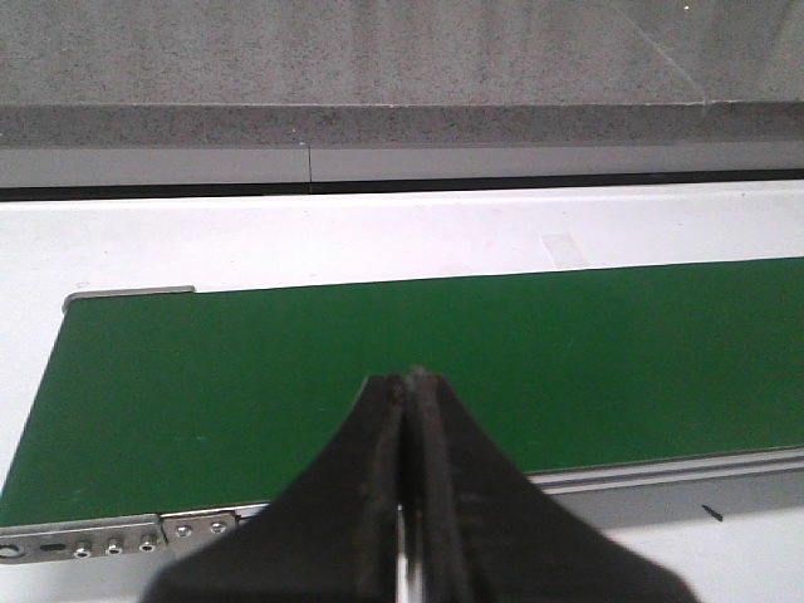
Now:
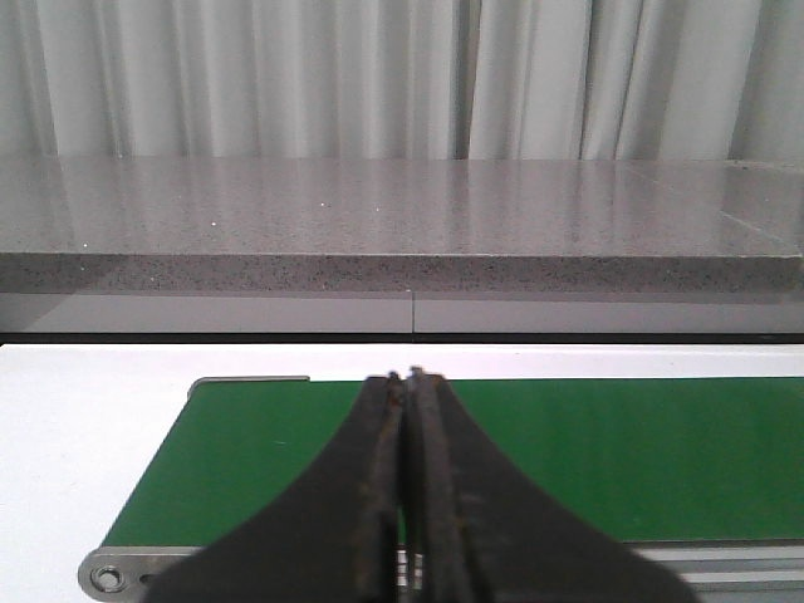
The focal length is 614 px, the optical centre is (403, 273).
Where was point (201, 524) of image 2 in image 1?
[93, 487]
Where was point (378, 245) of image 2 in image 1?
[265, 89]
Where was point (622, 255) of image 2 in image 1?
[528, 104]
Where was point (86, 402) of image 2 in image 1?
out of view
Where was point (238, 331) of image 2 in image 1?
[114, 184]
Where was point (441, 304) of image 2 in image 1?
[339, 154]
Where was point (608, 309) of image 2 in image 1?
[510, 156]
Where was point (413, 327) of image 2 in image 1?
[307, 176]
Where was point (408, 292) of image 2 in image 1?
[301, 144]
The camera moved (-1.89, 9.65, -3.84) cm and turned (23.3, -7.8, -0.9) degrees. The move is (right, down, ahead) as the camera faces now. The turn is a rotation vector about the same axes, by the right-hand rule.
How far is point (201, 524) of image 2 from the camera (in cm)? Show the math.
In image 1: (93, 487)
Lens distortion: small
With the camera's turn undone = (93, 487) rotated by (-23.3, 7.8, 0.9) degrees = (121, 800)
Parallax in y = 800 − 524 = 276 px
Pixels from centre = 800 − 273 = 527 px
Depth = (focal length × move down − pixels from centre × move ahead) / parallax = (614 × 9.65 − 527 × (-3.84)) / 276 = (5925.1 − (-2023.68)) / 276 = 7948.78 / 276 = 28.8 cm
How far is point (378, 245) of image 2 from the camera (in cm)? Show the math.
In image 1: (265, 89)
Lens distortion: small
With the camera's turn undone = (265, 89) rotated by (-23.3, 7.8, 0.9) degrees = (356, 344)
Parallax in y = 344 − 245 = 99 px
Pixels from centre = 344 − 273 = 71 px
Depth = (focal length × move down − pixels from centre × move ahead) / parallax = (614 × 9.65 − 71 × (-3.84)) / 99 = (5925.1 − (-272.64)) / 99 = 6197.74 / 99 = 62.6 cm
